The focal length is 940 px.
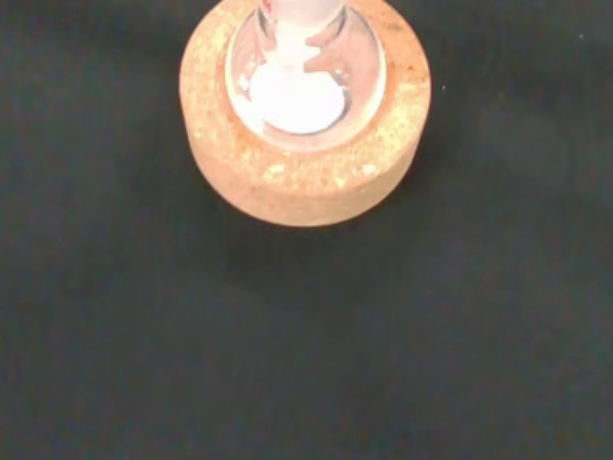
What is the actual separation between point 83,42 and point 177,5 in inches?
1.39

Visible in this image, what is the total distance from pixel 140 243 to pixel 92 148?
0.04 m

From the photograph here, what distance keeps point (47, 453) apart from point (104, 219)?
0.07m

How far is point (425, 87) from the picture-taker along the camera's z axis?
11.61 inches

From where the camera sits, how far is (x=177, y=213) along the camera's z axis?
30.7 cm

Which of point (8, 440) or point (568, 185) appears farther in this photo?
point (568, 185)

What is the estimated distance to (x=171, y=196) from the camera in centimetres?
30.9

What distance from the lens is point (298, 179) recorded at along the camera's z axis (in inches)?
11.14

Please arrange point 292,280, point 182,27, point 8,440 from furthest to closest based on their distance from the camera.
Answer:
point 182,27 → point 292,280 → point 8,440

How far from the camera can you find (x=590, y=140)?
0.32 meters

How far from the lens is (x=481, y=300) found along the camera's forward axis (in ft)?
0.99

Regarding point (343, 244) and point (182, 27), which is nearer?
point (343, 244)

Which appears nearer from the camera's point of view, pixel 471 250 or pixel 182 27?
pixel 471 250

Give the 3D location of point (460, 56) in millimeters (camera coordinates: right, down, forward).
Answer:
(54, -61, 332)

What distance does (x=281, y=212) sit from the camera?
0.30 metres

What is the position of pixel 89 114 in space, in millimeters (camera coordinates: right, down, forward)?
(-72, -39, 318)

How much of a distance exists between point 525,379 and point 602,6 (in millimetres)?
142

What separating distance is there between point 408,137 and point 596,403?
0.326 feet

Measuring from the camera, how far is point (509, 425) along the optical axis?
0.946 feet

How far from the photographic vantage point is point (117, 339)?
0.29 m

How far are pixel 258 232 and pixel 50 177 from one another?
0.07 meters

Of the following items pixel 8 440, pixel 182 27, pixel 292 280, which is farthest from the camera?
pixel 182 27

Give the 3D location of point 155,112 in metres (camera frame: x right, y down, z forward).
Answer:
(-0.051, -0.040, 0.319)
